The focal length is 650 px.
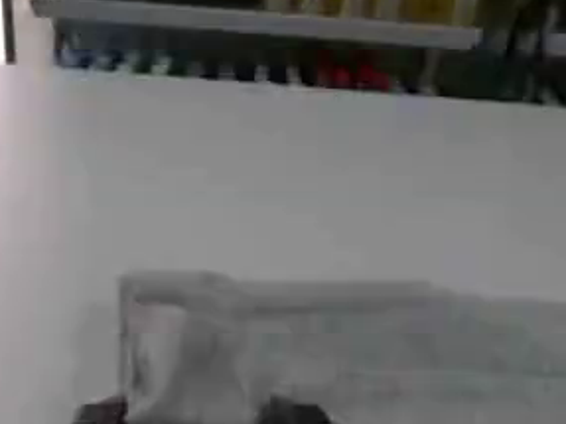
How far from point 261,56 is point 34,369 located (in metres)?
1.397

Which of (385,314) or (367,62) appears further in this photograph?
(367,62)

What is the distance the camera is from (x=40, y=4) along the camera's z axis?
4.138 ft

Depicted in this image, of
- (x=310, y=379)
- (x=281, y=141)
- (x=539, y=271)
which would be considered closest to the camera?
(x=310, y=379)

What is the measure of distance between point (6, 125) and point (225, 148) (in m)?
0.165

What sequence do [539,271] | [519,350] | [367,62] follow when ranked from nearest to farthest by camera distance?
[519,350] < [539,271] < [367,62]

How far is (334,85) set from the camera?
1.421 m

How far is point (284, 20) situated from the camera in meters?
1.320

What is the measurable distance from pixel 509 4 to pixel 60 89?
1024mm

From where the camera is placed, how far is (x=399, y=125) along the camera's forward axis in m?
0.570

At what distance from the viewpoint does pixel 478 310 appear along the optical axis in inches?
12.37

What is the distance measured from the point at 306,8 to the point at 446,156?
90.7cm

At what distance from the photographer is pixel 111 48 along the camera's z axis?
1508 millimetres

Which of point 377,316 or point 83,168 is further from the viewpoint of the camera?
point 83,168

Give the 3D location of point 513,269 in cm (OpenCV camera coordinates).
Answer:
(12.0, 3.2, 37.3)

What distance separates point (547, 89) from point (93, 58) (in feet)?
3.368

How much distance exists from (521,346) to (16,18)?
1.283m

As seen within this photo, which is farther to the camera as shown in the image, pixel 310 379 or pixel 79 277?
pixel 79 277

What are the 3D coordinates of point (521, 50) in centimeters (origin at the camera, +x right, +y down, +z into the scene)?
(42.9, -29.5, 133.0)

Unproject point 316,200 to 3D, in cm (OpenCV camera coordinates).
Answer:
(1.9, -0.7, 41.8)

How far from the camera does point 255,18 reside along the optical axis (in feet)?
4.306

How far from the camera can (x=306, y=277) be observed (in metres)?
0.333

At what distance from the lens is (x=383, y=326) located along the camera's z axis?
0.294 m
